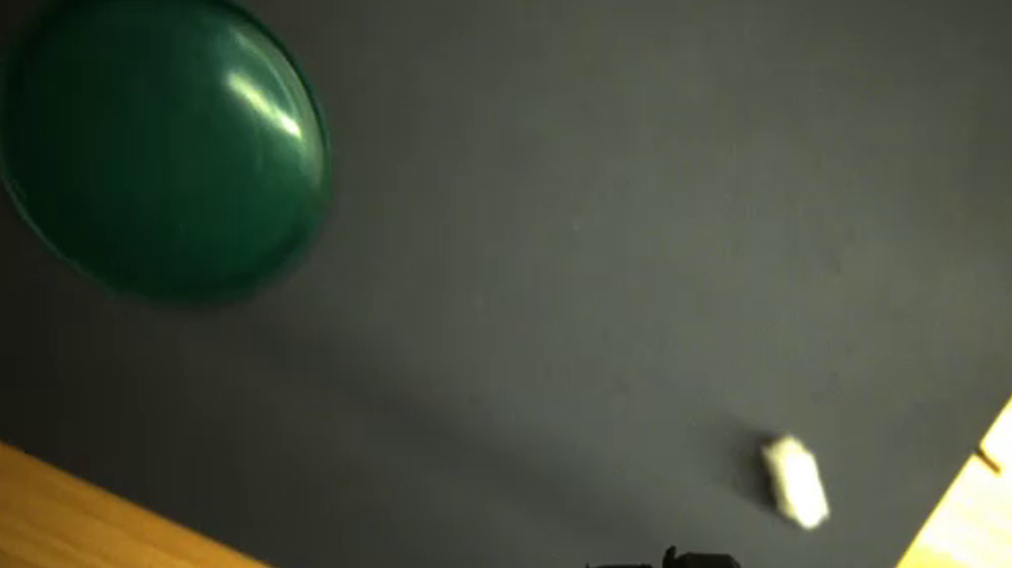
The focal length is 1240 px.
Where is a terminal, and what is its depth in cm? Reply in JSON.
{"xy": [794, 481], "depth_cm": 34.6}
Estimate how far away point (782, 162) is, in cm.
33.6
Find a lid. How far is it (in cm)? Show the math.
Location: (162, 135)
Endpoints: (65, 258), (262, 26)
Size in pixels = √((262 − 65)² + (258 − 26)²) = 304 px
True size ≈ 7.3 cm
Distance from the camera = focal length × true size ÷ size in pixels = 1240 × 7.3 ÷ 304 = 29.8 cm
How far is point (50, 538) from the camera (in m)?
0.32
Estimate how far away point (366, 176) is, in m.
0.32
